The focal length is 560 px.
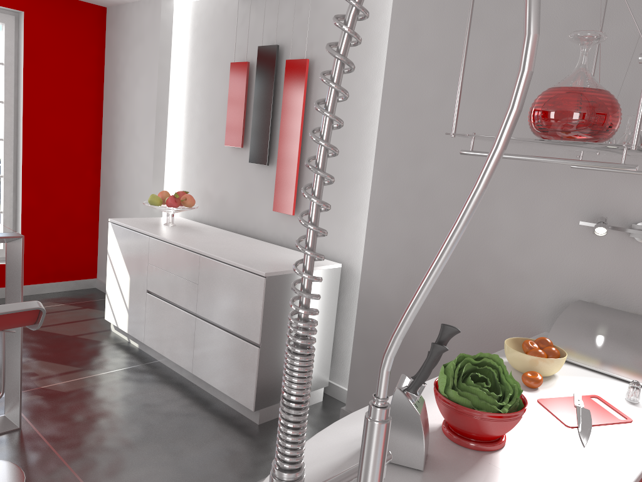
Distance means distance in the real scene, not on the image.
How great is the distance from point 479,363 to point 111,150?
4.46 metres

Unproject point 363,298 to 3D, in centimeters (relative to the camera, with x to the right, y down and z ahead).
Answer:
(24, 32, 309)

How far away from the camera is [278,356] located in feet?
10.3

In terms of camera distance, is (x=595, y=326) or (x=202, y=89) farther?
(x=202, y=89)

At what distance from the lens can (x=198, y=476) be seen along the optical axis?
259 centimetres

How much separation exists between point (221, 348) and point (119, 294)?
1264 mm

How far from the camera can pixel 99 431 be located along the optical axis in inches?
113

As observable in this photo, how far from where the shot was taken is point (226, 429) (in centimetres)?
303

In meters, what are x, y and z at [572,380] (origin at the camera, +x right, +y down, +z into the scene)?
(0.84, 0.47, 1.87)

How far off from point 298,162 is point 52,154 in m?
2.58

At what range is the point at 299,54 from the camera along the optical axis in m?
3.64

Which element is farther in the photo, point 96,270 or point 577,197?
point 96,270

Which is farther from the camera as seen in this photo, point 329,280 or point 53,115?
point 53,115

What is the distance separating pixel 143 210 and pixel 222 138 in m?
1.03

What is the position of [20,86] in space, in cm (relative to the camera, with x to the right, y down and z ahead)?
(-253, -130, 468)

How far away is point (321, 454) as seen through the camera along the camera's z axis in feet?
4.12

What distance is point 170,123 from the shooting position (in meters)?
4.76

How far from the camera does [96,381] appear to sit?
11.3ft

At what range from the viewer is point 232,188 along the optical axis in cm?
421

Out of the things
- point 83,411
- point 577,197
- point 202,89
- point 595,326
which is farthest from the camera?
point 202,89

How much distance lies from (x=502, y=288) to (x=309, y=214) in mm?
2109

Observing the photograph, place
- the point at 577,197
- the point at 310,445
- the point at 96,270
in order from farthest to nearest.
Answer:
the point at 96,270
the point at 577,197
the point at 310,445

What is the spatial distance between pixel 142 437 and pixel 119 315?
144 cm
